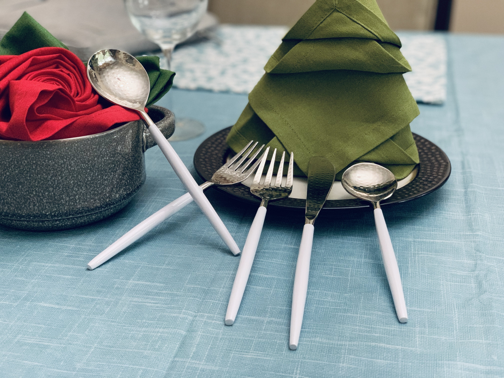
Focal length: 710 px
distance camera to the butter knife at (304,256): 57 cm
distance camera to the dark hammered charger plate at (412,191): 64 cm
distance camera to the silver spoon at (134,96): 65 cm
distance camera to the silver fork at (169,210): 64 cm
distance camera to the surface at (34,176): 59 cm
distance camera to the surface at (44,312): 55 cm
the surface at (121,74) depth: 66 cm
the dark hammered charger plate at (412,191) → the silver fork at (169,210) length: 22 cm
